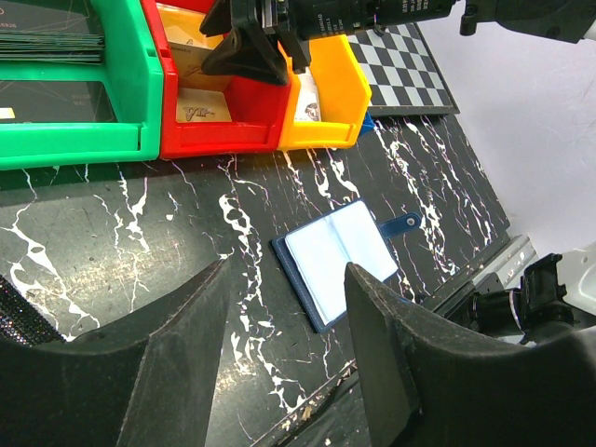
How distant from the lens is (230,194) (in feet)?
1.158

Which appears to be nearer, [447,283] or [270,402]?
[270,402]

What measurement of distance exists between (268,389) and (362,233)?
20.5 cm

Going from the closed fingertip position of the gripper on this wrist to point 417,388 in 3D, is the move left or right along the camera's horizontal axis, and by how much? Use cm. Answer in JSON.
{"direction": "right", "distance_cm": 2.5}

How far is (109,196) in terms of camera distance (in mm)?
286

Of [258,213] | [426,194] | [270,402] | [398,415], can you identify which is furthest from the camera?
[426,194]

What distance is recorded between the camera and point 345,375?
362mm

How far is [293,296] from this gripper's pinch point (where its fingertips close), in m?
0.213

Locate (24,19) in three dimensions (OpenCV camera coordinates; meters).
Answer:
(-0.195, -0.152, 0.264)

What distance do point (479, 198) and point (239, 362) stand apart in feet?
1.800

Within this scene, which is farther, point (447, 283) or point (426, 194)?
point (426, 194)

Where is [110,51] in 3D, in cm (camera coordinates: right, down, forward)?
(-14.8, -14.3, 29.6)

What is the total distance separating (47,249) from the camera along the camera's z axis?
0.821 feet

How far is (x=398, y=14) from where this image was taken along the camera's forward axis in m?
0.243

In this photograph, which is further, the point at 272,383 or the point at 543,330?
the point at 543,330

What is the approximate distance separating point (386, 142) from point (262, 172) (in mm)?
245

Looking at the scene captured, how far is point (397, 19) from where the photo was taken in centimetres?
24.7

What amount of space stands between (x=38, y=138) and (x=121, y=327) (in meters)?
0.211

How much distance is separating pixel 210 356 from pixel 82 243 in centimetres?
19.8

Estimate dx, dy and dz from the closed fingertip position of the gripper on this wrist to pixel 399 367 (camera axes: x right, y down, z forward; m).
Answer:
(0.025, 0.012, -0.073)

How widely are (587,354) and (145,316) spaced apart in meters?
0.084

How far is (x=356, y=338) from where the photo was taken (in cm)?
12.3

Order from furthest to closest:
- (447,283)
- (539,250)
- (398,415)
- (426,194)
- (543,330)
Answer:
(539,250)
(426,194)
(447,283)
(543,330)
(398,415)

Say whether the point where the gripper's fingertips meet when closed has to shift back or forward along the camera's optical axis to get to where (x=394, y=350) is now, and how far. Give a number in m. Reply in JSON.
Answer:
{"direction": "back", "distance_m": 0.070}

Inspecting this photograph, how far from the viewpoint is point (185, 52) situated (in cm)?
32.8

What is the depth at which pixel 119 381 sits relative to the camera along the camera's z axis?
0.179 ft

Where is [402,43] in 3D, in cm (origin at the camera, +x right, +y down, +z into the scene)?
(19.7, -32.3, 63.8)
